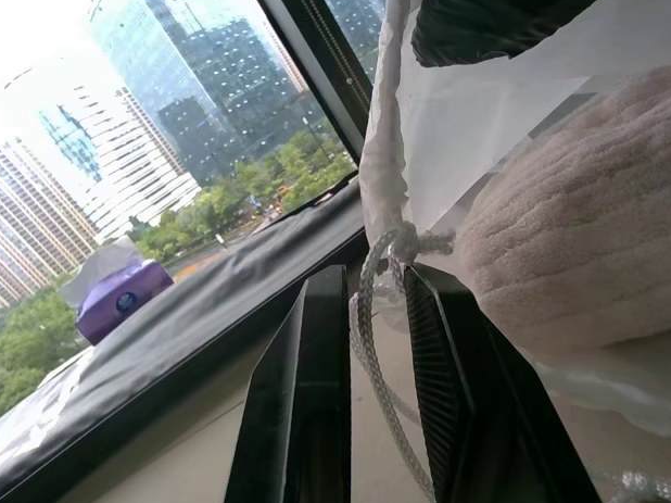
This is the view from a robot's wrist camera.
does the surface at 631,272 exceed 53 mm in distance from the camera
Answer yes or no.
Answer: Yes
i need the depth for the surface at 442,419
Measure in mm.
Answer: 69 mm
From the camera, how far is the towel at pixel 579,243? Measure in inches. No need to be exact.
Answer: 5 in
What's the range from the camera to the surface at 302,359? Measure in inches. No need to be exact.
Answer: 3 in
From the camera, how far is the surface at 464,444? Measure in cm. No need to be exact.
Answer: 6 cm
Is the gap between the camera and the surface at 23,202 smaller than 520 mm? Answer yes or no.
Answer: No
